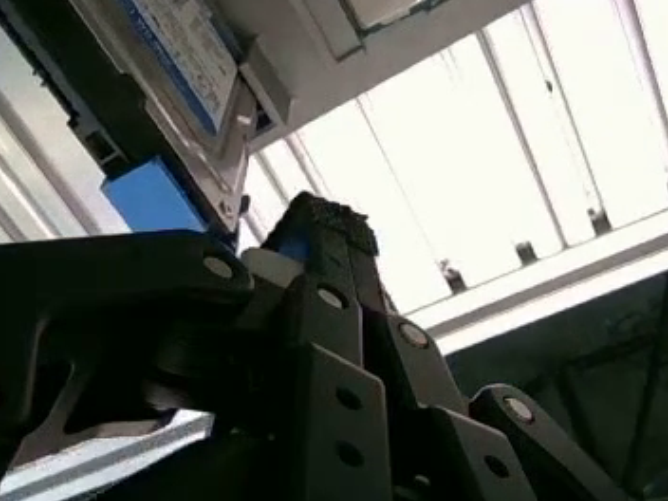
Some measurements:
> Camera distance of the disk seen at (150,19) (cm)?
about 23.9 centimetres
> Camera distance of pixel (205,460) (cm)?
about 8.2 centimetres
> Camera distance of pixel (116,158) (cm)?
about 21.2 centimetres
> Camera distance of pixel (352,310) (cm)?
about 12.2 centimetres
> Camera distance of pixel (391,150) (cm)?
about 38.1 centimetres
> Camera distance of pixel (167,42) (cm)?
about 24.6 centimetres
